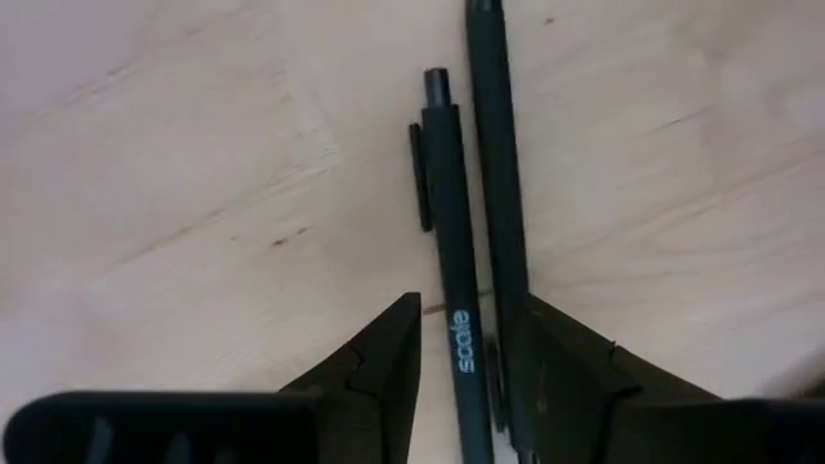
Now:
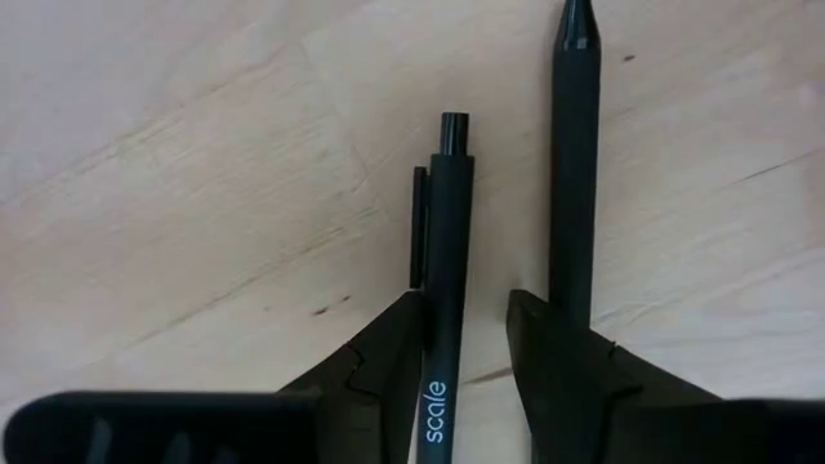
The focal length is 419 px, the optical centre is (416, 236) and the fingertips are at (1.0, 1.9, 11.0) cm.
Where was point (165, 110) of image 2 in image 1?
[145, 51]
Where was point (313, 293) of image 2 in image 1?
[275, 224]
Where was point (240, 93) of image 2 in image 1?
[214, 38]
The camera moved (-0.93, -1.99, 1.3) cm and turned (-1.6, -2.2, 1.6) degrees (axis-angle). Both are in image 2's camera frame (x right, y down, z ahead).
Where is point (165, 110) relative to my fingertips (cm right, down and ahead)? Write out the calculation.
Same point in image 1: (145, 51)
Lens distortion: small
With the camera's turn undone = (145, 51) rotated by (1.6, 2.2, -1.6) degrees = (159, 49)
Shift in y = 49 - 110 = -61 px
Pixels from centre = 49 - 236 = -187 px
Depth = (focal length * move down - pixels from centre * move ahead) / shift = (419 * (-1.99) - (-187) * 1.3) / (-61) = (-833.81 - (-243.1)) / (-61) = -590.71 / (-61) = 9.7 cm
Right of the camera = (x - centre x) * depth / focal length = (165 - 416) * 9.7 / 419 = -5.8 cm
Down from the camera = (y - centre y) * depth / focal length = (110 - 236) * 9.7 / 419 = -2.9 cm
Offset = (right, down, depth) - fingertips = (-5.8, -2.9, 9.7) - (1.0, 1.9, 11.0) = (-6.8, -4.8, -1.3) cm
Between the fingers? no
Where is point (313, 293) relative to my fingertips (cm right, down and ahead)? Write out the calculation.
Same point in image 1: (275, 224)
Lens distortion: small
With the camera's turn undone = (275, 224) rotated by (1.6, 2.2, -1.6) degrees = (292, 216)
Shift in y = 216 - 293 = -77 px
Pixels from centre = 216 - 236 = -20 px
Depth = (focal length * move down - pixels from centre * move ahead) / shift = (419 * (-1.99) - (-20) * 1.3) / (-77) = (-833.81 - (-26)) / (-77) = -807.81 / (-77) = 10.5 cm
Right of the camera = (x - centre x) * depth / focal length = (313 - 416) * 10.5 / 419 = -2.6 cm
Down from the camera = (y - centre y) * depth / focal length = (293 - 236) * 10.5 / 419 = 1.4 cm
Offset = (right, down, depth) - fingertips = (-2.6, 1.4, 10.5) - (1.0, 1.9, 11.0) = (-3.6, -0.5, -0.5) cm
Between the fingers? maybe
